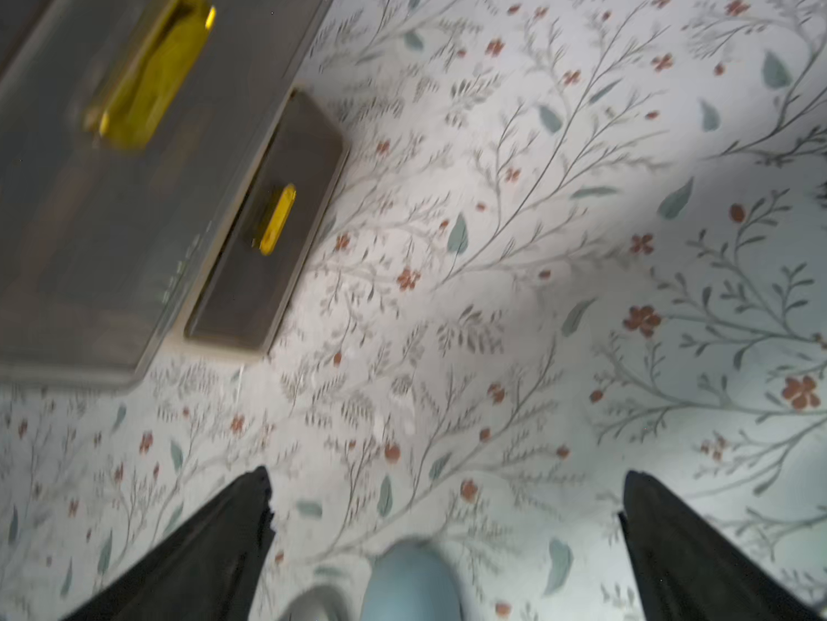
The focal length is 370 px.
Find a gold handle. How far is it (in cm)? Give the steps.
Position in the image: (278, 209)
Opposite edges: (260, 251), (288, 185)
Span in pixels = sqrt((288 - 260)^2 + (251 - 185)^2) = 72 px
Physical span: about 5.1 cm
Depth = focal length * physical span / span in pixels = 370 * 5.1 / 72 = 26.2 cm
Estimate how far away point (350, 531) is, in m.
0.249
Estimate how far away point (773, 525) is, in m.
0.180
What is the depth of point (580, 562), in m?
0.201
